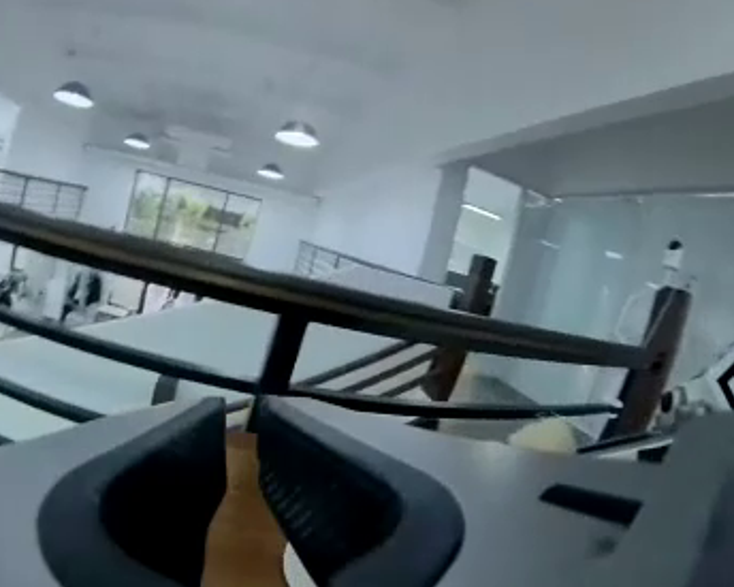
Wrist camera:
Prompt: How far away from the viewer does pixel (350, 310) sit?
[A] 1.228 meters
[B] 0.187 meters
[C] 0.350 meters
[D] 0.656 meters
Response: [D] 0.656 meters

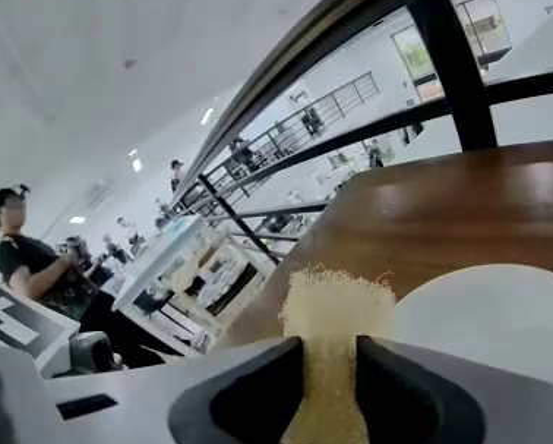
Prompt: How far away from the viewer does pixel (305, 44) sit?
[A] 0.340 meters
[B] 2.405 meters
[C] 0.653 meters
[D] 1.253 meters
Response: [A] 0.340 meters

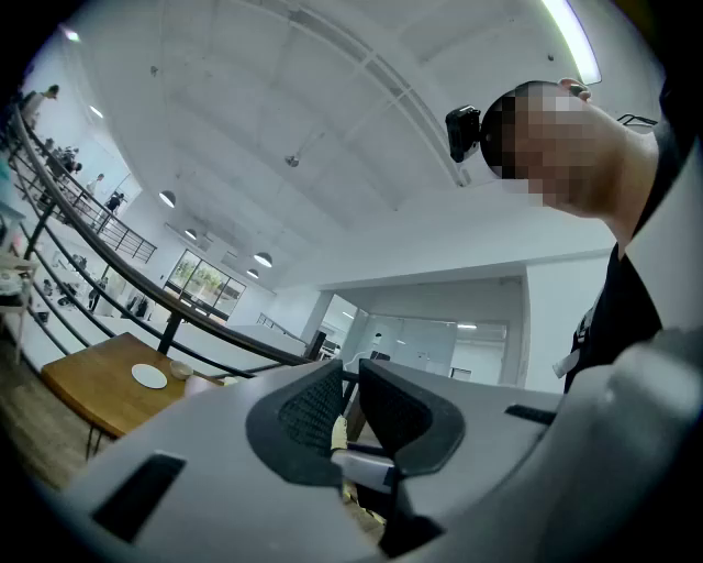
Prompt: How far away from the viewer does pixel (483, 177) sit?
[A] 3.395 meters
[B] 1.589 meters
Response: [B] 1.589 meters

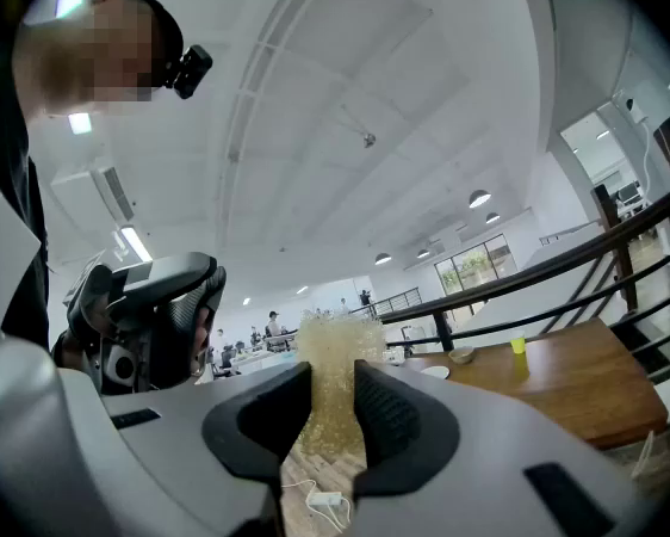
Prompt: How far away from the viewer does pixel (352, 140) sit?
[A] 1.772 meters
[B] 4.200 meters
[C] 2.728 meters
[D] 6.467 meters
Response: [C] 2.728 meters

